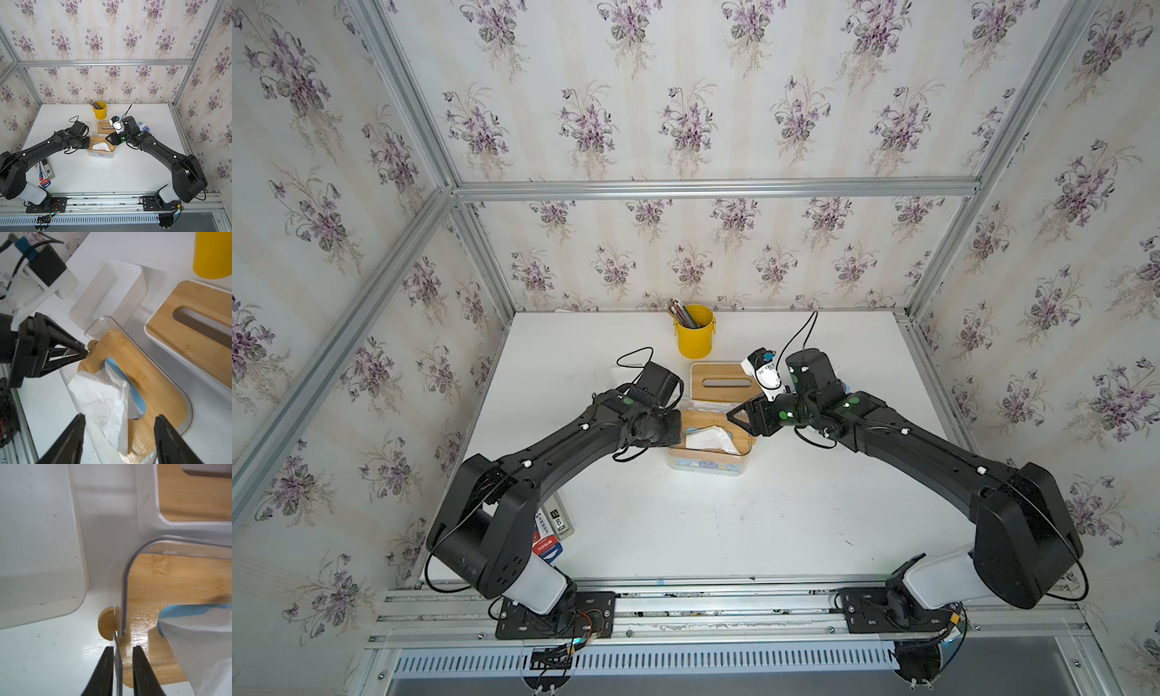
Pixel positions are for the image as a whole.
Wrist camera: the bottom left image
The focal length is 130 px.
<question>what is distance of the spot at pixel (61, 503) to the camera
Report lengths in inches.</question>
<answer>Approximately 6.3 inches.</answer>
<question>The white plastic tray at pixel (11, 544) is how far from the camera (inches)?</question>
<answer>It's about 6.1 inches away.</answer>
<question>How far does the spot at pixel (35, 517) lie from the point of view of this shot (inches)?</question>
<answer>About 6.2 inches from the camera.</answer>
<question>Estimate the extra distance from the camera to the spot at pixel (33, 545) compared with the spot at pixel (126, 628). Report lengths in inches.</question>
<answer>2.1 inches.</answer>
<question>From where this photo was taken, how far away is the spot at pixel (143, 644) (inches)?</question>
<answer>It's 4.3 inches away.</answer>
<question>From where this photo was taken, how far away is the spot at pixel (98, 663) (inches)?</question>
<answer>The depth is 3.1 inches.</answer>
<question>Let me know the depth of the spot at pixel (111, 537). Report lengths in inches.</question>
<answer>Estimated at 6.7 inches.</answer>
